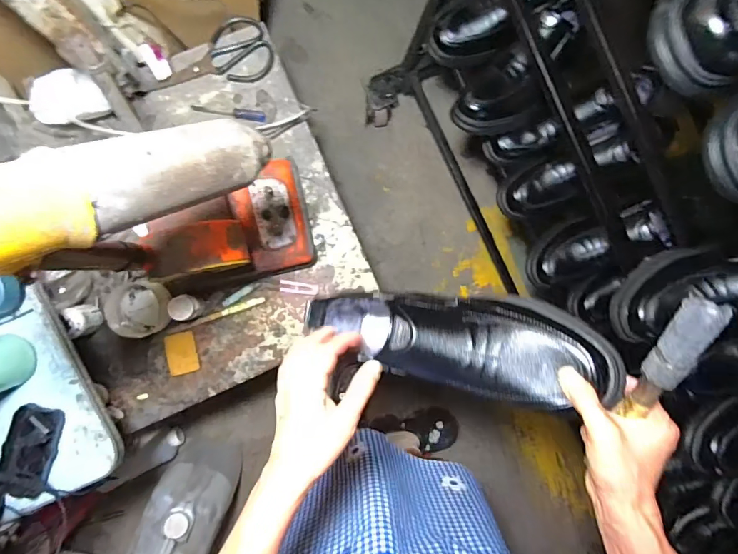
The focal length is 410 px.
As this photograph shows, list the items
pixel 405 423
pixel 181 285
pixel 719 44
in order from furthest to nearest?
1. pixel 405 423
2. pixel 181 285
3. pixel 719 44

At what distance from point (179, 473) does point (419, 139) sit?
1014 millimetres

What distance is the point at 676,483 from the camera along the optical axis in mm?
820

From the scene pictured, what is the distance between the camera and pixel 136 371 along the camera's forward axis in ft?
2.352

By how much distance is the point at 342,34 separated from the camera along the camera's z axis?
3.678 feet

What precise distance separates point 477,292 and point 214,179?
0.973 metres

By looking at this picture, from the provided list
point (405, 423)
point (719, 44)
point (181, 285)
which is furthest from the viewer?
point (405, 423)

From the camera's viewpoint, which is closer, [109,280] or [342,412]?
[342,412]

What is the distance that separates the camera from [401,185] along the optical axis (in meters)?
1.143

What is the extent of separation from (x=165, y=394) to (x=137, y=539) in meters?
0.362

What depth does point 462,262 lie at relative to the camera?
119.4 cm

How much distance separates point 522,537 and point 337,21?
1608 millimetres

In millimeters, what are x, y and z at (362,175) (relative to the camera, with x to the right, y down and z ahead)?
(-19, -282, 1156)

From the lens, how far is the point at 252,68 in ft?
2.356

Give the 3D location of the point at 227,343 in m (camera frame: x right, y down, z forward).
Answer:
(-0.253, 0.119, 0.740)

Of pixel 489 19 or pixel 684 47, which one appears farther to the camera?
pixel 489 19

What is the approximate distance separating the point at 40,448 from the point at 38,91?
1.603 ft

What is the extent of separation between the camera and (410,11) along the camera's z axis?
43.46 inches

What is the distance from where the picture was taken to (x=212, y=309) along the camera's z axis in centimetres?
73.8

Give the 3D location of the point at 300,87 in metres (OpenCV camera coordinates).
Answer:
(-0.185, -0.509, 1.111)

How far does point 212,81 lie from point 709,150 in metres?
0.704

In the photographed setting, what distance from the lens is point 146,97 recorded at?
705 mm
